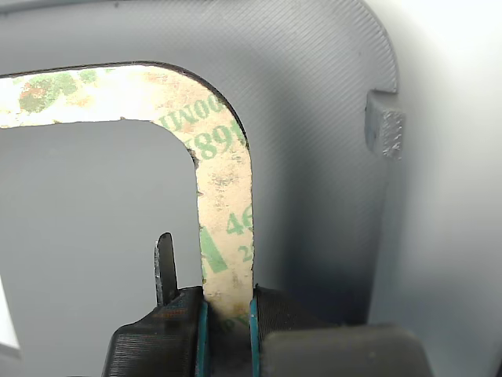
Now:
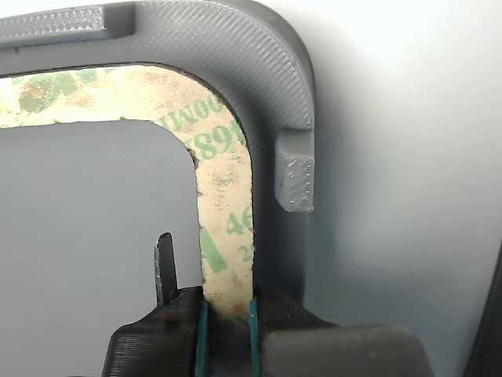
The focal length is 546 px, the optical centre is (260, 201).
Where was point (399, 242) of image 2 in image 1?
[458, 211]
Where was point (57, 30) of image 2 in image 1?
out of view
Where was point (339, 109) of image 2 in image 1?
[410, 84]
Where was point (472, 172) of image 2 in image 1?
out of view
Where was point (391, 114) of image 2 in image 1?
[456, 91]
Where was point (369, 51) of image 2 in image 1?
[438, 33]
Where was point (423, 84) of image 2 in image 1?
[484, 66]
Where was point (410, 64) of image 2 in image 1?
[473, 46]
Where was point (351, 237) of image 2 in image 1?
[415, 205]
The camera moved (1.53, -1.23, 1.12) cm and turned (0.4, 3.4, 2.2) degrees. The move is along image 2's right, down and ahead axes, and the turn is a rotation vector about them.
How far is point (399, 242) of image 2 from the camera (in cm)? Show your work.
Same point in image 1: (458, 211)
Lens distortion: too large to triangulate
Depth: about 19.4 cm
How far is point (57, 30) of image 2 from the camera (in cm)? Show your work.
Same point in image 1: out of view, so can't triangulate
Depth: about 10.4 cm
